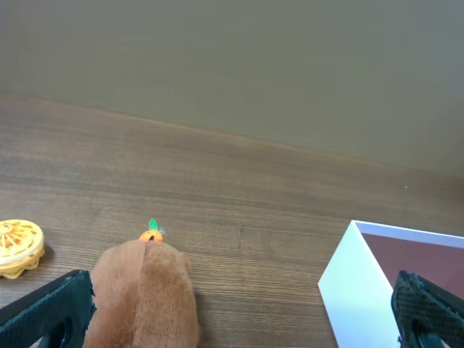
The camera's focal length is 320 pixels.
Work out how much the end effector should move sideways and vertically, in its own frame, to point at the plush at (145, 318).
left 5.7 centimetres; down 8.2 centimetres
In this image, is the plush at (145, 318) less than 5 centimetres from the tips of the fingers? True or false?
false
